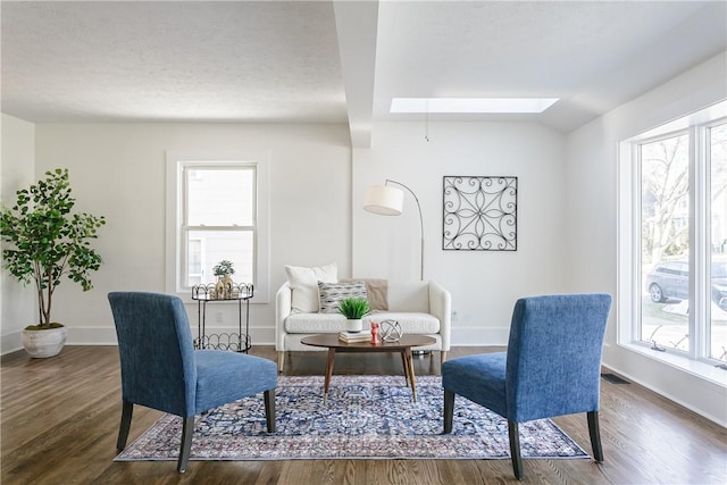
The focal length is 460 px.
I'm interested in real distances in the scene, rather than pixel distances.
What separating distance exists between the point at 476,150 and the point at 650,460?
356cm

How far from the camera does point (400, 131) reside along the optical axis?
522 cm

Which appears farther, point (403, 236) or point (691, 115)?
point (403, 236)

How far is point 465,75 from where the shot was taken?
12.5 feet

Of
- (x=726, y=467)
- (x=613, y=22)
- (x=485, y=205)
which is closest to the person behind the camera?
(x=726, y=467)

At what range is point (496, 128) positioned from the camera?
522 cm

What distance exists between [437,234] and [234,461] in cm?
344

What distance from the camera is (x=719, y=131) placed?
11.0 feet

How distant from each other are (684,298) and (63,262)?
20.0 ft

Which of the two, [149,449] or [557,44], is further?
[557,44]

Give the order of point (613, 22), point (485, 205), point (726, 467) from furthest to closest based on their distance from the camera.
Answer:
1. point (485, 205)
2. point (613, 22)
3. point (726, 467)

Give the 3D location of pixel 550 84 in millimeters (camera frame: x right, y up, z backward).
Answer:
(1619, 1368, -3992)

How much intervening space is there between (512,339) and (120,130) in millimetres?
4946

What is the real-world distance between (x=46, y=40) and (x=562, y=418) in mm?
4258

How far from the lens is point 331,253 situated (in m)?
5.24

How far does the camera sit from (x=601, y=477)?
2232 mm

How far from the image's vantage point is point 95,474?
2.26 meters

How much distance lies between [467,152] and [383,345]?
2.81 m

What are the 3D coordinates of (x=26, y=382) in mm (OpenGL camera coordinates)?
(-2767, -1148, -3785)

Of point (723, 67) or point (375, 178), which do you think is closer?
point (723, 67)

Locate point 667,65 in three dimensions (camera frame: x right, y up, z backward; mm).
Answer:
(2159, 1259, -3273)

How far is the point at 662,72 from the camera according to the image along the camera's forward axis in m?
3.38

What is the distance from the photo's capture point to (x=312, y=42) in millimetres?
3117
